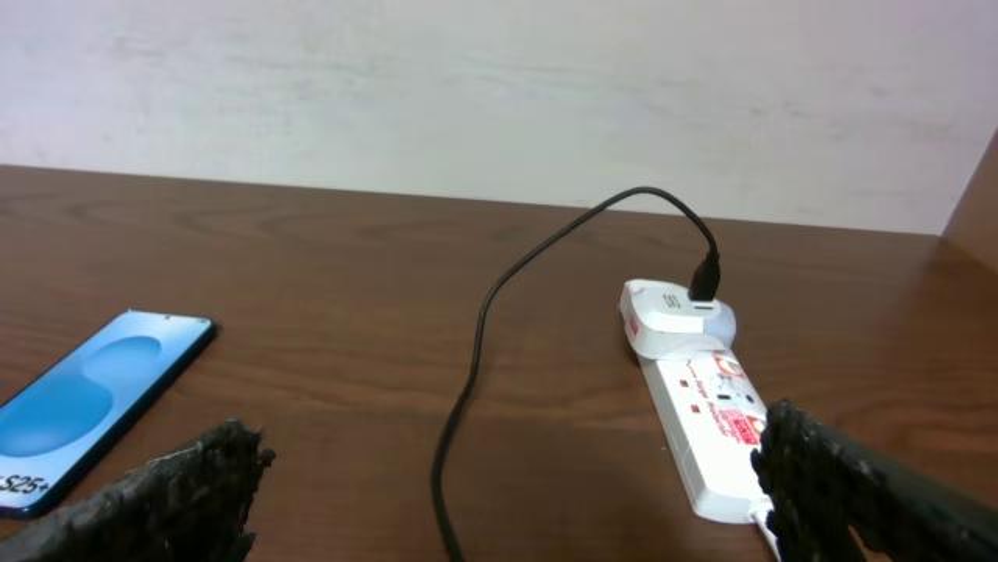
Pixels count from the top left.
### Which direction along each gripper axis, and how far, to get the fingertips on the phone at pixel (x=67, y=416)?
left by 241 millimetres, down by 116 millimetres, forward by 151 millimetres

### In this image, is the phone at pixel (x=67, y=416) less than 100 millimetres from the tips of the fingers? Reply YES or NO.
NO

